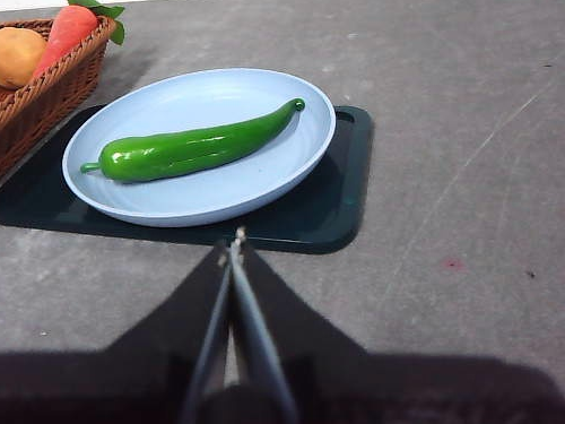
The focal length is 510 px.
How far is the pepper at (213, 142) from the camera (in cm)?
37.6
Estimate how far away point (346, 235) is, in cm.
29.5
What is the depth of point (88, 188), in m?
0.353
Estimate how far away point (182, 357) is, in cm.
6.9
